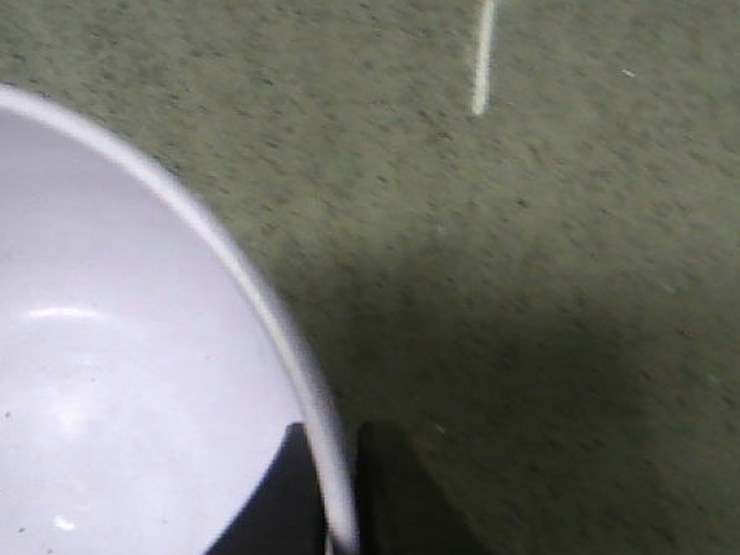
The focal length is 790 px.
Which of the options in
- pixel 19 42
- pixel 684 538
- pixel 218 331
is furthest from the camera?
pixel 19 42

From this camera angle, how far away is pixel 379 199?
0.342 meters

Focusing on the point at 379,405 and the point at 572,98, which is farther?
the point at 572,98

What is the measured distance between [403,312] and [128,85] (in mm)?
168

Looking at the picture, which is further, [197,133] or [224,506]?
[197,133]

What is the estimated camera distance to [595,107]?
35.7cm

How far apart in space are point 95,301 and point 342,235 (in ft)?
0.614

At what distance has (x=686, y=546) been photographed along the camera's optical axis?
11.39 inches

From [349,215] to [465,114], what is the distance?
0.071 metres

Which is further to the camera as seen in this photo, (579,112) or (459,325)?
(579,112)

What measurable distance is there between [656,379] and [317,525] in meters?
0.253

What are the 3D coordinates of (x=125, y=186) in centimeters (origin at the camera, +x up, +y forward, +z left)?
(1.6, 13.7, 4.2)

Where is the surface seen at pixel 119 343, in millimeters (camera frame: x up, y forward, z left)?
(-13, 156, 50)

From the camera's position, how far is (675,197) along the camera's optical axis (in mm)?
339

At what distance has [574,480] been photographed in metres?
0.298

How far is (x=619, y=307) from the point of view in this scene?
1.058ft

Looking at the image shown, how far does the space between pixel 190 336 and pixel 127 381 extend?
0.75 inches

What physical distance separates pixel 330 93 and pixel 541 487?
193 millimetres

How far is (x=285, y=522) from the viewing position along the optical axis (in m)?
0.087

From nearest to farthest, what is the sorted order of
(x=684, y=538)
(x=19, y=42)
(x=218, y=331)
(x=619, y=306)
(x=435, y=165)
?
(x=218, y=331) → (x=684, y=538) → (x=619, y=306) → (x=435, y=165) → (x=19, y=42)

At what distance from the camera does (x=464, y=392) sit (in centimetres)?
31.1

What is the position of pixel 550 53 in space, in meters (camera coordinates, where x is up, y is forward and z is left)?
(0.103, 0.368, -0.083)

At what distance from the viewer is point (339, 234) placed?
0.336 m
